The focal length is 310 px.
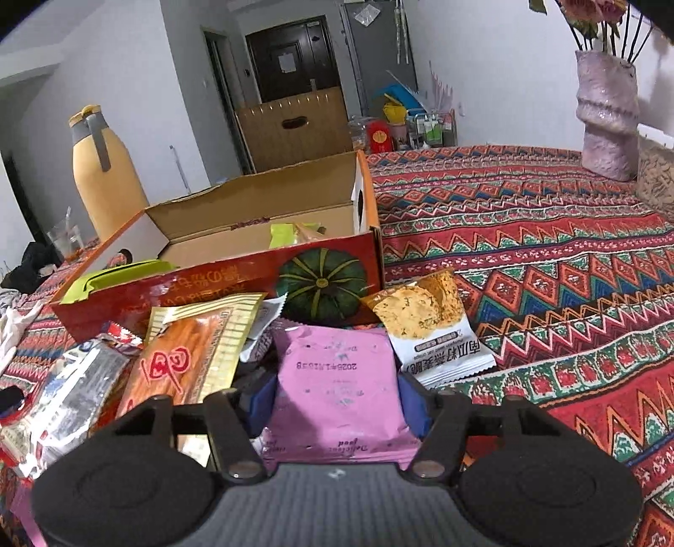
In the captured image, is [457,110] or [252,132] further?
[457,110]

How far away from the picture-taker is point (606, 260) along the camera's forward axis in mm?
216

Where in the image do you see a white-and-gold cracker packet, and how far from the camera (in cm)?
(429, 324), 17.0 cm

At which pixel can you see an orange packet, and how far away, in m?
(188, 358), 0.155 m

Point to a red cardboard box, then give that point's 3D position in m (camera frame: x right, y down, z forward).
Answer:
[236,290], at (-0.067, -0.009, 0.198)

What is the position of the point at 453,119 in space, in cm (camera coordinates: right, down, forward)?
(72.0, -114.6, 161.3)

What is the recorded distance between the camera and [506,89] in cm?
88.5

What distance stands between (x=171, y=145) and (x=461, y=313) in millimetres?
2992

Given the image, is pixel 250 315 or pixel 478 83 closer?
pixel 250 315

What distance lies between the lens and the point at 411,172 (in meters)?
0.465

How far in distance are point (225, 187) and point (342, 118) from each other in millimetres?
842

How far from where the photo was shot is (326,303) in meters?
0.204

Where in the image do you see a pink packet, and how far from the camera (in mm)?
(337, 378), 139 mm

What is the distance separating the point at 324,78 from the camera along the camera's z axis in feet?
12.105

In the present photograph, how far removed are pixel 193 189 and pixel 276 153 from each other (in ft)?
6.469

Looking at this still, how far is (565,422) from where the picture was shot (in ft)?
0.415

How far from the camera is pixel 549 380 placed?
15.0cm

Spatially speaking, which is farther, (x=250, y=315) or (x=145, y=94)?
(x=145, y=94)

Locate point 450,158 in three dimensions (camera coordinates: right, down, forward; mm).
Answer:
(203, -264, 501)

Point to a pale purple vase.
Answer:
[606,118]

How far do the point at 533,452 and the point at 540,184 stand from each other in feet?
1.464

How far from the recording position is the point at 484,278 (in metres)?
0.232
